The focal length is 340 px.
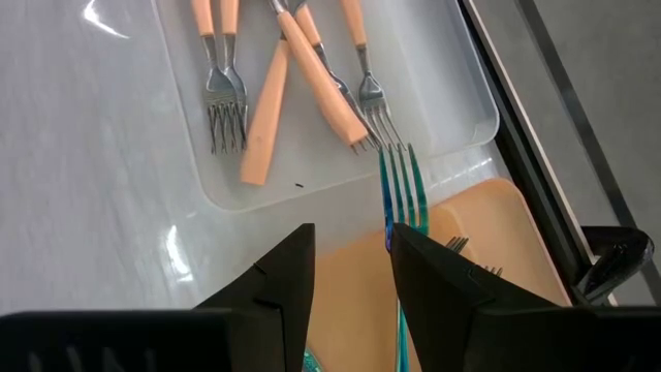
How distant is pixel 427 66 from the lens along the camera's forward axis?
27.7 cm

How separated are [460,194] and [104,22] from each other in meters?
0.280

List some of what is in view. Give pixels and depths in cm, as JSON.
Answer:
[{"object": "white tray", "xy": [341, 169], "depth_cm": 25.8}, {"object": "teal-blue fork", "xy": [401, 207], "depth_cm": 19.1}]

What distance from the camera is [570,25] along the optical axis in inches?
56.08

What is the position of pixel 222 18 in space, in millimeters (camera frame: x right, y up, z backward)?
(-79, 124, -248)

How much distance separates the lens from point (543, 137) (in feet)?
4.253

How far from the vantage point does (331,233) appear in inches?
9.85

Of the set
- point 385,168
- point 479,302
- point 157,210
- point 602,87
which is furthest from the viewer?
point 602,87

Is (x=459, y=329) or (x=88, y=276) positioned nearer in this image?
(x=459, y=329)

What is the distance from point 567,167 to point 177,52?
147.5cm

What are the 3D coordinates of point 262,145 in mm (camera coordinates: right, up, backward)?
(-47, 29, -238)

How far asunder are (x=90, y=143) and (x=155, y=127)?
1.70 inches

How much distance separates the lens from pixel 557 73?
1365 mm

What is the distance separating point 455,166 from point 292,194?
13.4 cm

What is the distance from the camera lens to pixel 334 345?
0.237m

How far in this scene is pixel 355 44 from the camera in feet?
0.880

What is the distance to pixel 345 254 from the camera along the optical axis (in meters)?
0.249
